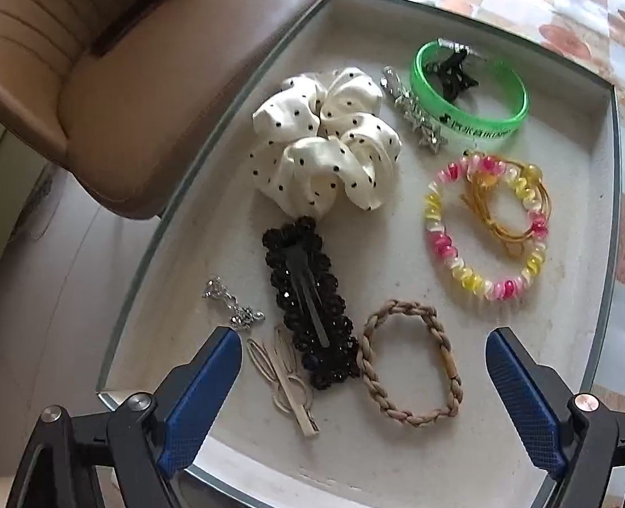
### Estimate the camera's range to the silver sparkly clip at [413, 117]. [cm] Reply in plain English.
The silver sparkly clip at [413, 117] has a depth from the camera of 18.0cm.

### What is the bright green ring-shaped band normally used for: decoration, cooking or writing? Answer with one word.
Decoration

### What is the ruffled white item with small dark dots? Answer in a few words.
a polka dot hair scrunchie

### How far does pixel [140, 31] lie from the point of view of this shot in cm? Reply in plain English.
From the viewpoint of this photo, pixel [140, 31] is 45.7cm away.

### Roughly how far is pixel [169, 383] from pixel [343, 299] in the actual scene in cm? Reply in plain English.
A straight line from pixel [169, 383] to pixel [343, 299] would be 9.2cm long.

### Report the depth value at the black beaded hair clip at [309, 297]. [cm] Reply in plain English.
The black beaded hair clip at [309, 297] has a depth from the camera of 15.9cm.

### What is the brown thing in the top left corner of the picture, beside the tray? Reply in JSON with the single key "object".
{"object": "chair"}

